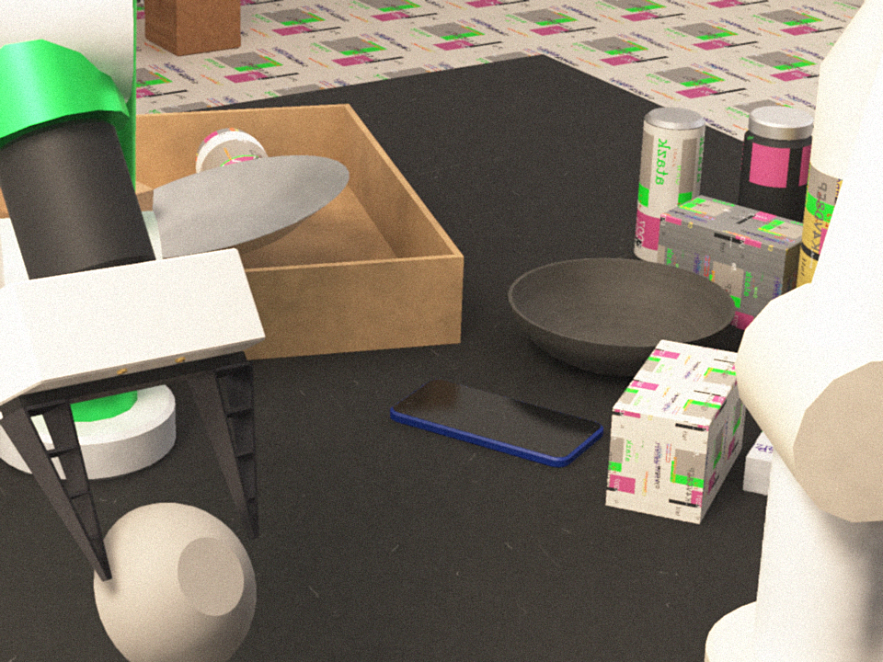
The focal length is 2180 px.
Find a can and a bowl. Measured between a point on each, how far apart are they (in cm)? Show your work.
Can: pixel (667, 171), depth ≈ 188.8 cm
Bowl: pixel (176, 586), depth ≈ 98.5 cm
Difference in the image plane ≈ 40.5 cm
Depth difference = 188.8 − 98.5 = 90.3 cm
Straight-line distance = √(difference in the image plane² + depth difference²) = √(40.5² + 90.3²) = 99.0 cm
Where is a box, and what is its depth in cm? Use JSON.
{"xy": [675, 433], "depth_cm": 147.5}
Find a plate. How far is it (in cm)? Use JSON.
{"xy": [244, 203], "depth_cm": 187.8}
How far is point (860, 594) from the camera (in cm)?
122.9
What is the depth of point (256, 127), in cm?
206.2
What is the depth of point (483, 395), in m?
1.65
